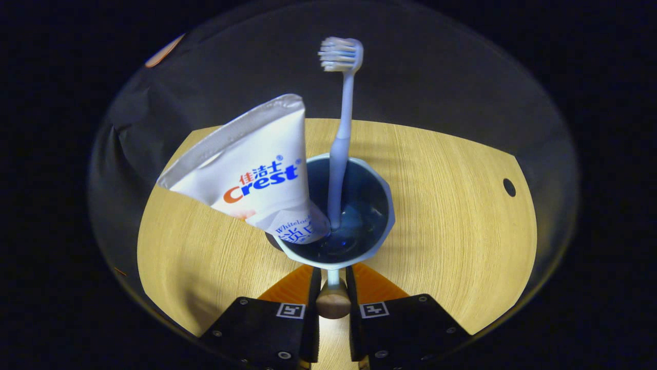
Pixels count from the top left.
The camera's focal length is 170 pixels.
what depth is the white toothpaste tube at (x=256, y=169) at
A: 18.6 cm
B: 2.4 cm
C: 9.4 cm
D: 4.8 cm
D: 4.8 cm
What is the true 3D distance from the white toothpaste tube at (x=256, y=169) to the surface at (x=385, y=98)?
A: 18.1 cm
B: 36.1 cm
B: 36.1 cm
Compared with the surface at (x=385, y=98), is the surface at (x=256, y=271) closer to the camera?
A: Yes
B: No
A: Yes
